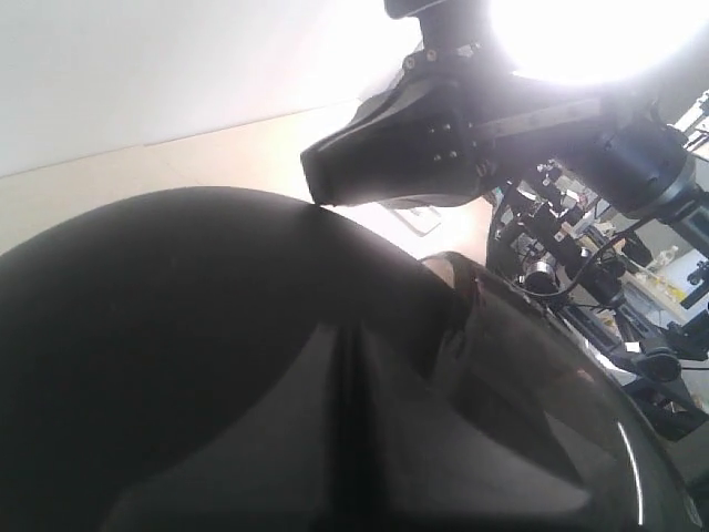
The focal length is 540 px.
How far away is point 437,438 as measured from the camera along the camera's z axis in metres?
0.071

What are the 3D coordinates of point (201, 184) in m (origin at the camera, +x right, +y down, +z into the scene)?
(-0.240, -0.089, 0.869)

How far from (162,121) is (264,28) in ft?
0.728

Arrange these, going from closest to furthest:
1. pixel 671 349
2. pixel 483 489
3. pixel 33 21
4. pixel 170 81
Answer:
pixel 483 489
pixel 33 21
pixel 170 81
pixel 671 349

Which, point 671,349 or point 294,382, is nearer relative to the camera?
point 294,382

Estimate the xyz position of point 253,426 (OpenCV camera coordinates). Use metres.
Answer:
(-0.013, 0.025, 0.074)

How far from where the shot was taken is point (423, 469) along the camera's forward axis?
0.202 feet

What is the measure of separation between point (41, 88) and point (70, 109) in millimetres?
65

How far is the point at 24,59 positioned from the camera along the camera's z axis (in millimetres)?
515

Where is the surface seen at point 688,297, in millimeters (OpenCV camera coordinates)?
(899, 152, 1471)

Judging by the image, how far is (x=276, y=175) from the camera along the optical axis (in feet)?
3.465

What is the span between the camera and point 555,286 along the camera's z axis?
1.081m

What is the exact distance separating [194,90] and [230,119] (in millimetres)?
212

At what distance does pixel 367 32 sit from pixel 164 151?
66.8cm

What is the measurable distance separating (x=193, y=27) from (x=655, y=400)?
1.142m

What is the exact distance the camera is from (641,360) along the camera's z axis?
1.034 metres

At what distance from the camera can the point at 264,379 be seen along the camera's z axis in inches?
5.15

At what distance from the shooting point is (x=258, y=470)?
61mm

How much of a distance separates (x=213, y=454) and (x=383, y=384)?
3.1 cm

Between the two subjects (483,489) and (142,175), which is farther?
(142,175)

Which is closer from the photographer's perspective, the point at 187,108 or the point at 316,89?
the point at 187,108

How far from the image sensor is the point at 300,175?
44.22 inches

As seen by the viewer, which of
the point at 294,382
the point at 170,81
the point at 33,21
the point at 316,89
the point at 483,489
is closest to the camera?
the point at 483,489
